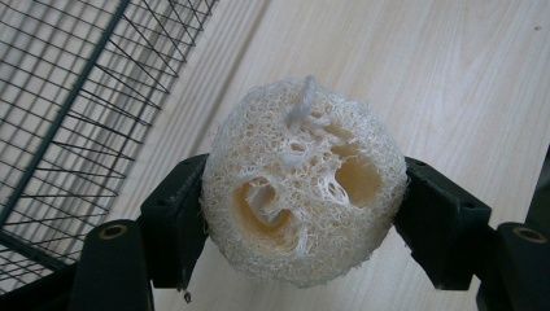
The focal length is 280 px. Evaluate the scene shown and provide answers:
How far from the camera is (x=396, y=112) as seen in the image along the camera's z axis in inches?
7.68

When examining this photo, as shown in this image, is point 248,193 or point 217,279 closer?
point 248,193

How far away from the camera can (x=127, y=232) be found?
6.3 cm

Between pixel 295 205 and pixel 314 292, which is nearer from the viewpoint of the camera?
pixel 295 205

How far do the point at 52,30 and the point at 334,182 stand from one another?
0.831 ft

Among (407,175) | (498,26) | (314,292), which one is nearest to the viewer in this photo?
(407,175)

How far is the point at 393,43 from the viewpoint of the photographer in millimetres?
202

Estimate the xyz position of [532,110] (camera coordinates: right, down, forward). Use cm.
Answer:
(17.7, -3.1, 19.2)

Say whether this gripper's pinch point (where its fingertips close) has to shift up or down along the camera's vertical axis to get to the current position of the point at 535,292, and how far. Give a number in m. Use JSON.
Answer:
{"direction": "down", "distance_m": 0.016}

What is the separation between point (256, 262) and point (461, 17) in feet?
0.757

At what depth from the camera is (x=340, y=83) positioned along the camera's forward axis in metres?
0.199

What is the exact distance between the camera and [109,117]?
202 millimetres

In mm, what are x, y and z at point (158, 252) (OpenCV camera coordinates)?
(-28, 23, 67)

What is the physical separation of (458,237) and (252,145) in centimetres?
5.4

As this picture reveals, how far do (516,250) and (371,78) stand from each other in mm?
161

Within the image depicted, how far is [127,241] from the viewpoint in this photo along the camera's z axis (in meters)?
0.060

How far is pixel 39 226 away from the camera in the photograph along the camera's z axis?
0.630 ft

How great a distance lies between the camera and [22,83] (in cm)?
20.7

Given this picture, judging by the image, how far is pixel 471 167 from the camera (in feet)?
0.617

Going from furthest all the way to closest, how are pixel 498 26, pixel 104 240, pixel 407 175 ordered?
pixel 498 26 > pixel 407 175 > pixel 104 240

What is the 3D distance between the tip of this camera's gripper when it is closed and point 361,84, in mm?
115

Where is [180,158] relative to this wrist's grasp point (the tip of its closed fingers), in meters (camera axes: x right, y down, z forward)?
(-0.075, -0.005, 0.082)

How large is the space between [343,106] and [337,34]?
0.157 metres

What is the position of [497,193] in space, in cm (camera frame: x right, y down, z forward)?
(14.7, 2.5, 18.5)

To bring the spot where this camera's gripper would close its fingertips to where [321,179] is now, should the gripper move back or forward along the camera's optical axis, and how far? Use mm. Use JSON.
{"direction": "back", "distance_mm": 44}

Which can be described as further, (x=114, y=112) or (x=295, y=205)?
(x=114, y=112)

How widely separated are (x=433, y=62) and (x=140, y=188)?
22.4 centimetres
